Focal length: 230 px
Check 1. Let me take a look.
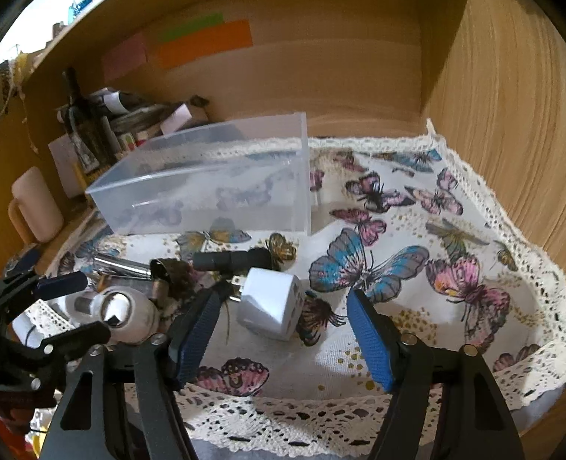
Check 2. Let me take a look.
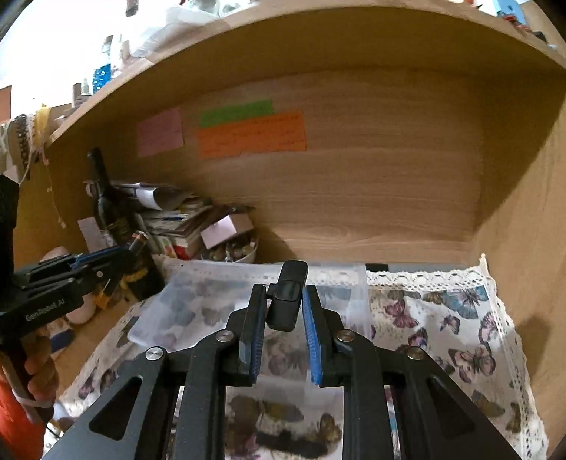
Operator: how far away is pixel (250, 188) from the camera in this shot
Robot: About 415 millimetres.
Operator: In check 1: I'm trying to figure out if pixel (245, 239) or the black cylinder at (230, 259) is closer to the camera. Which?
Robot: The black cylinder at (230, 259).
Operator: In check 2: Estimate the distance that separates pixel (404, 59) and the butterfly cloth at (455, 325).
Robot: About 357 millimetres.
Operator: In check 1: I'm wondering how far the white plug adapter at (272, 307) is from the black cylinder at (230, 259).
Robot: About 67 millimetres.
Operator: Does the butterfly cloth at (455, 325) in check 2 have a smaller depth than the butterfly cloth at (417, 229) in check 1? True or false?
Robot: False.
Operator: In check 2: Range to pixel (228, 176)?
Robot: About 416 millimetres.
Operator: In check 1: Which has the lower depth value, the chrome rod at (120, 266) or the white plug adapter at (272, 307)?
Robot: The white plug adapter.
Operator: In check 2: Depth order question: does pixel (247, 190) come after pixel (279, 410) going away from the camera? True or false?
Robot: True.
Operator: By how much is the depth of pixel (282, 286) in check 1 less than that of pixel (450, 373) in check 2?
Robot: 49 millimetres.
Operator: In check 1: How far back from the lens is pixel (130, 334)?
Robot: About 118 millimetres.
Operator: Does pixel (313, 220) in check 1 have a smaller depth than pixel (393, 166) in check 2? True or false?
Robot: True.
